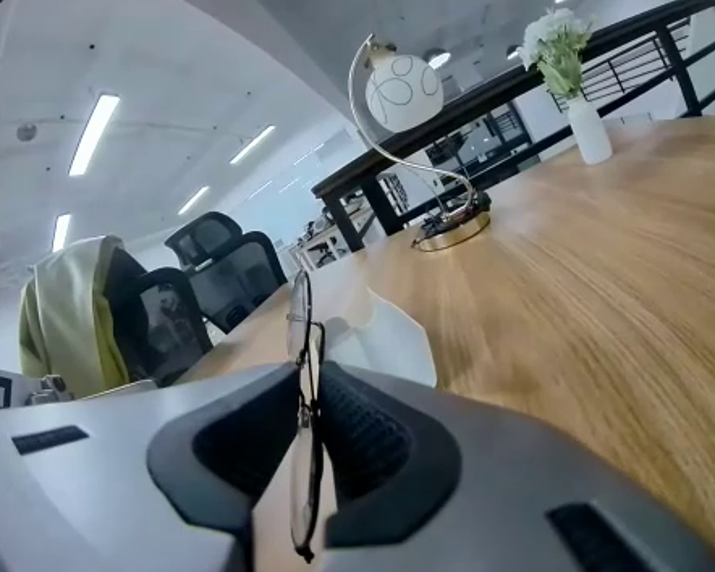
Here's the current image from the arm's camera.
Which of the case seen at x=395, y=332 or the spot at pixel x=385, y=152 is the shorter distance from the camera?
The case seen at x=395, y=332.
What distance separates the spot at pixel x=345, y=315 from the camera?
Approx. 394 mm.
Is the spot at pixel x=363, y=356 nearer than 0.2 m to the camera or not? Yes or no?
No.
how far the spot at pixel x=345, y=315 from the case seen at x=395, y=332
Approx. 170 mm.
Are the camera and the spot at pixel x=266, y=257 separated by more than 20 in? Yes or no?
Yes.
